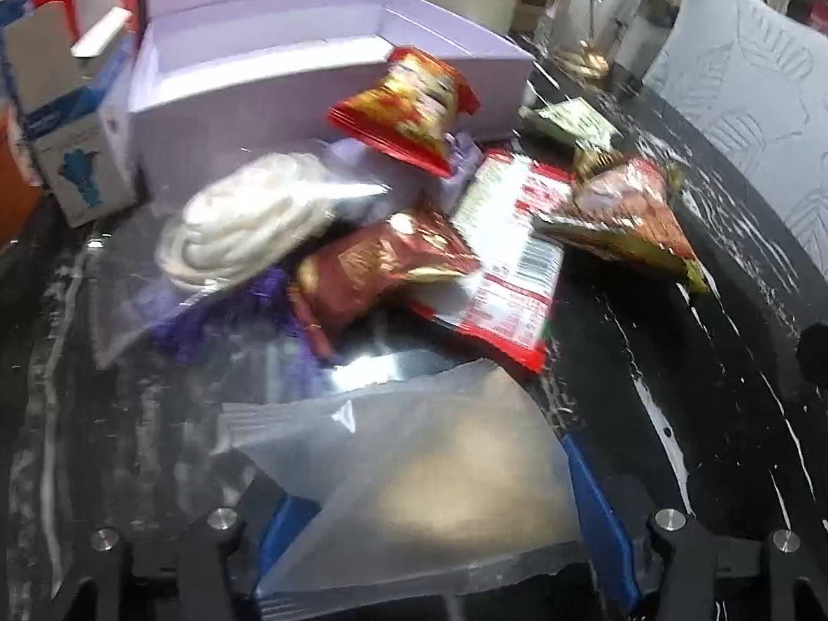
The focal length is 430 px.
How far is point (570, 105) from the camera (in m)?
0.260
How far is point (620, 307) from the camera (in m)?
0.184
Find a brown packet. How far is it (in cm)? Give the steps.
Position in the image: (340, 282)
Edge pixels: (299, 319), (452, 226)
Apparent size = √((452 − 299)² + (319 − 226)²) = 179 px
Real size ≈ 6.5 cm
Distance = focal length × real size / apparent size = 430 × 6.5 / 179 = 15.6 cm
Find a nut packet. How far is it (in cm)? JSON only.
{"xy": [407, 117], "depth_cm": 14.9}
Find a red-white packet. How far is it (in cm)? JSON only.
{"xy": [500, 304], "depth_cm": 15.9}
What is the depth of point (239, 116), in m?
0.160
